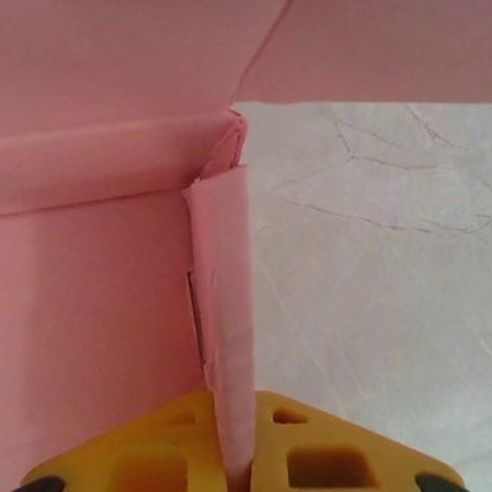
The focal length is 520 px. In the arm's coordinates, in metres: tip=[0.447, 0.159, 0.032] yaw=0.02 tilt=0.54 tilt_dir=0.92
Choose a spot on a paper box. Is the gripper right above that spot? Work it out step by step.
Paper box: at (225, 291)
Where the gripper would land: (210, 392)
Error right in the image ≈ -0.007 m (as if seen from straight overhead; perspective puts the point's pixel right of the landing spot)
Error up in the image ≈ 0.027 m
Image right, in the arm's axes = (cos(yaw), sin(yaw)) = (cos(0.02), sin(0.02)) = (1.000, 0.020)
Image up, in the arm's axes = (-sin(yaw), cos(yaw)) = (-0.020, 1.000)
Move = error right × image right + error up × image up = -0.007 × (1.000, 0.020) + 0.027 × (-0.020, 1.000) = (-0.008, 0.027) m
Target = tip + move = (0.447, 0.159) + (-0.008, 0.027) = (0.439, 0.186) m
Length of the move = √((-0.008)² + 0.027²) = 0.028 m
Lined up (within 0.02 m)? 0.028 ≥ 0.02, so no
